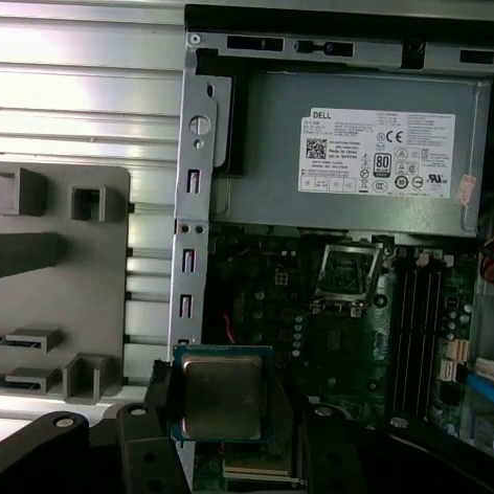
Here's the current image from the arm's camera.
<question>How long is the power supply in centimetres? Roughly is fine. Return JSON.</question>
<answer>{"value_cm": 12}</answer>
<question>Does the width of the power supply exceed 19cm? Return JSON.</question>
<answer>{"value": false}</answer>
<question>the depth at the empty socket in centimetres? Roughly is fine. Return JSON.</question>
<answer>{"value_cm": 35}</answer>
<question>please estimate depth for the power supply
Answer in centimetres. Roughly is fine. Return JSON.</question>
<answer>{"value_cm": 21}</answer>
